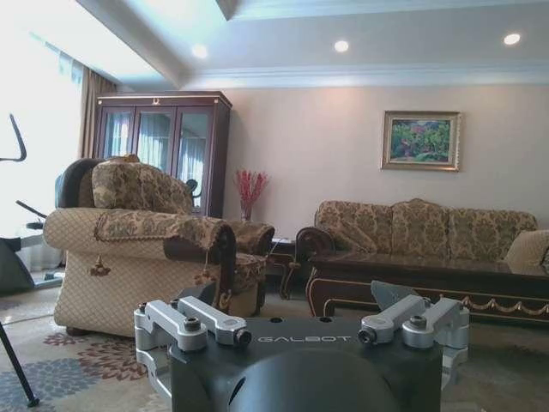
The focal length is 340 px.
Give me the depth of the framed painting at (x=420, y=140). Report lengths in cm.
Depth: 357.8 cm.
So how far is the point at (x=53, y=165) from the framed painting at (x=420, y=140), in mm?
It comes to 3893 mm.
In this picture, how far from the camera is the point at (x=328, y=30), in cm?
It's about 312.7 cm away.
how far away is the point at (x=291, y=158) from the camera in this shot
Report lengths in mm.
3850 mm, roughly.
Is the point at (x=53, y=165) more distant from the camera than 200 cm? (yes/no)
Yes.
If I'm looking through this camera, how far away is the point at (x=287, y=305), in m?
The point at (x=287, y=305) sits about 2.740 m away.
